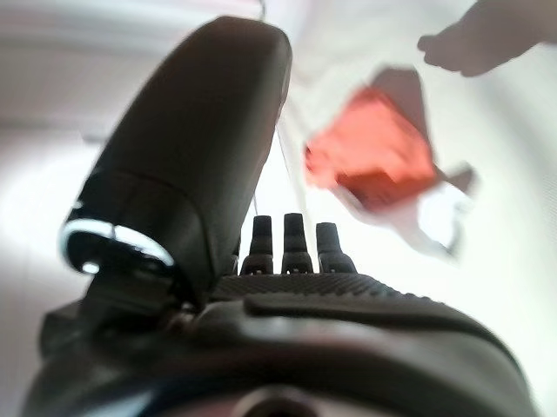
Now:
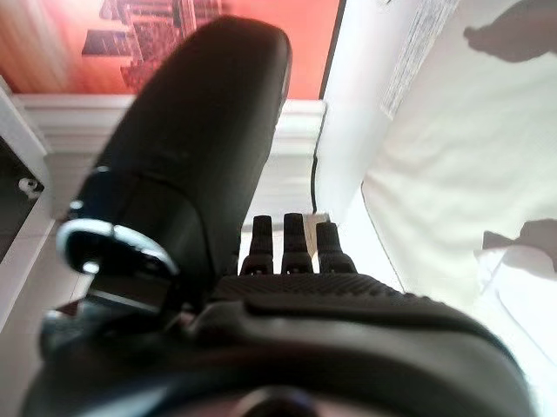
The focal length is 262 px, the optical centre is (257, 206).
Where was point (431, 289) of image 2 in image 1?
[302, 170]
